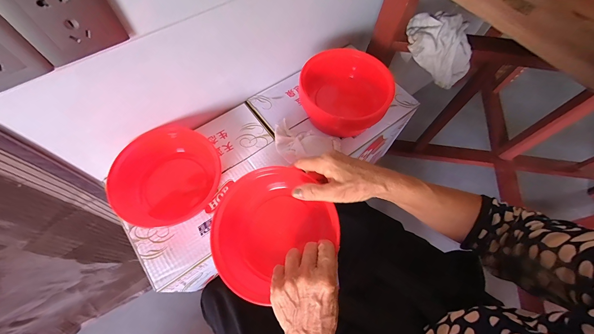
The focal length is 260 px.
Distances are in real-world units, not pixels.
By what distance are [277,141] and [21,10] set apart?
34.5 centimetres

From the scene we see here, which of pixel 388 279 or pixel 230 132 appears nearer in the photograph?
pixel 388 279

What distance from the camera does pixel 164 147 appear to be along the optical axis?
1.485 feet

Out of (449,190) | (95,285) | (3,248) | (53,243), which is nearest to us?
(449,190)

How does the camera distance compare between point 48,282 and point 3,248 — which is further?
point 48,282

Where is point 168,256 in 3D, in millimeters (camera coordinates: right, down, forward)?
(-203, 141, 411)

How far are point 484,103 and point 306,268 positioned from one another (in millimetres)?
1130

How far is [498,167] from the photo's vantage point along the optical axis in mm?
943

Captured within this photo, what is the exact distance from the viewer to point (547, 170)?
0.986m

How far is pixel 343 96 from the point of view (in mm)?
569

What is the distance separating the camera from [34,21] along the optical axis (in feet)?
0.829

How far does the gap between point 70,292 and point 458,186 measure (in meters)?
1.500

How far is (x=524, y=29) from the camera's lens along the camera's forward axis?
0.339 meters

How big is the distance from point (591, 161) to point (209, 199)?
1316 mm

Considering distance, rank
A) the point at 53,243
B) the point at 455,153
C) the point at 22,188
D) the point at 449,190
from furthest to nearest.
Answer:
the point at 455,153 → the point at 53,243 → the point at 22,188 → the point at 449,190

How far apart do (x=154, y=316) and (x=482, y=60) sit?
1.185 meters

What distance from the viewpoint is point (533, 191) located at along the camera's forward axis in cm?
120.8

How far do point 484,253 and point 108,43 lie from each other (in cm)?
52.3

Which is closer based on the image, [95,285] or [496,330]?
[496,330]

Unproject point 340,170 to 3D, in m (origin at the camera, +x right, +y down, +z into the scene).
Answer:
(0.051, 0.005, 0.311)

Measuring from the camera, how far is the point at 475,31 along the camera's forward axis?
0.567 meters

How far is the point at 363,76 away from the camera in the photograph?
517 millimetres

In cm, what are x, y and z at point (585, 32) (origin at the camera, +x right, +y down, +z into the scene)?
(33.3, -15.5, 30.0)
